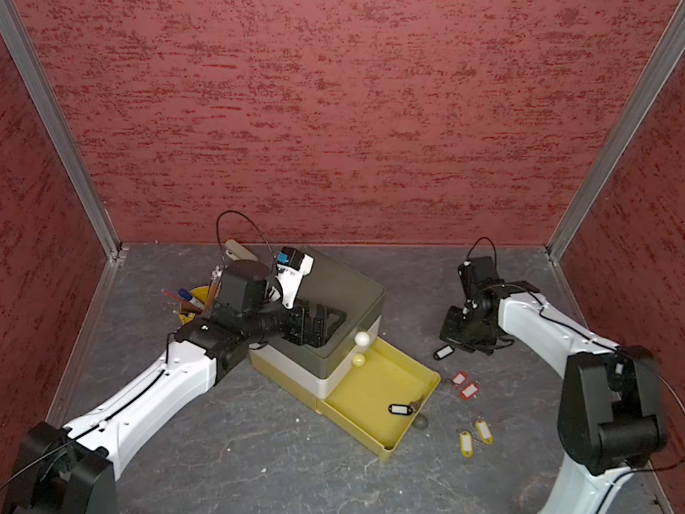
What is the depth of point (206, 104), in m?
0.96
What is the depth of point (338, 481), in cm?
85.8
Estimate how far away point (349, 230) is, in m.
1.23
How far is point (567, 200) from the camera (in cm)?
116.4
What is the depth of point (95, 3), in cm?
81.4
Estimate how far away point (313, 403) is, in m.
0.91
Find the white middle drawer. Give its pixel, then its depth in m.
(288, 363), 0.847 m
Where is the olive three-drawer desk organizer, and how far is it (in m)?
(311, 373), 0.828 m
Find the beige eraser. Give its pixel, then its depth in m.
(233, 249), 1.184 m
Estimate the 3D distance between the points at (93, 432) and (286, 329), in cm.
32.8
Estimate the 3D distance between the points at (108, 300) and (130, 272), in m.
0.09
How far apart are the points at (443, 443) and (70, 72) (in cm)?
103.0
